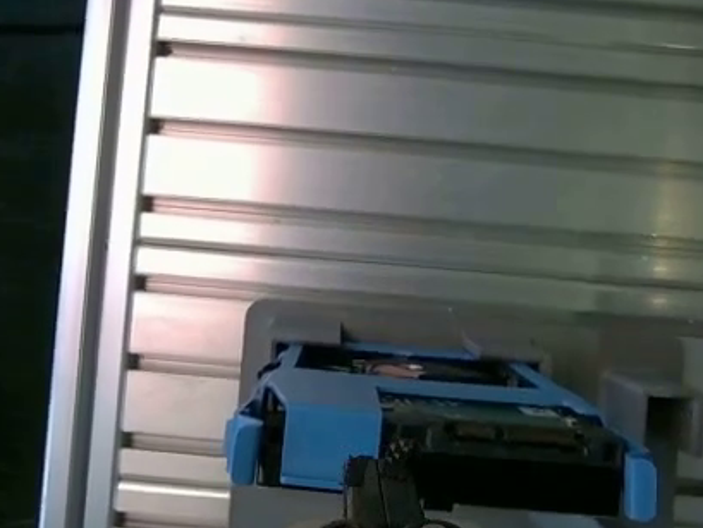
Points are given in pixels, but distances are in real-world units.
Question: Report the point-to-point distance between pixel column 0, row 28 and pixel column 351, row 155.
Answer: 41.3 inches

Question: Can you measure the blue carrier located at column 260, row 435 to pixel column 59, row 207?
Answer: 42.3 inches

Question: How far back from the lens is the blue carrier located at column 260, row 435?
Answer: 7.2 inches

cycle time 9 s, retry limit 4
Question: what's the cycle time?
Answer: 9 s

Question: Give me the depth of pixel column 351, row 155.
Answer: 13.4 inches

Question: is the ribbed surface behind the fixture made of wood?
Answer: No, it looks like silvery metal, not wood.

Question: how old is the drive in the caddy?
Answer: Can't tell from the photo.

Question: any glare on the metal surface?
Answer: Yes, there's bright glare on the left part of the ribbed metal.

